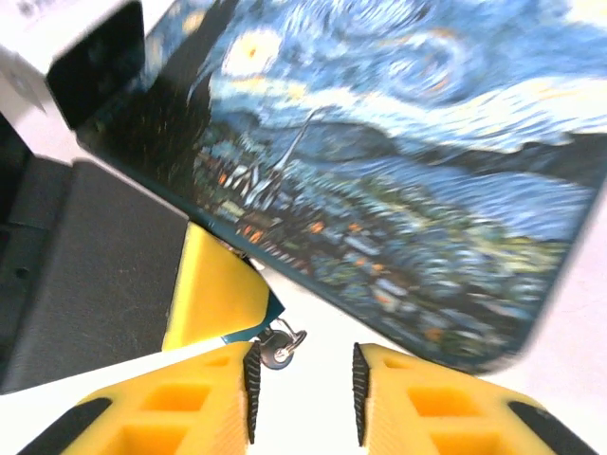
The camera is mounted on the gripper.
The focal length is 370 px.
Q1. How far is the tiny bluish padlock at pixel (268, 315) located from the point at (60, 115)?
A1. Approximately 9.6 cm

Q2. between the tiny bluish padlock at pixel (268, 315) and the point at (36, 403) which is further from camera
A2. The point at (36, 403)

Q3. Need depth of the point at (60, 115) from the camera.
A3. Approximately 12.2 cm

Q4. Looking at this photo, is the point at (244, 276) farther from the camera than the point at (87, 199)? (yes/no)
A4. Yes

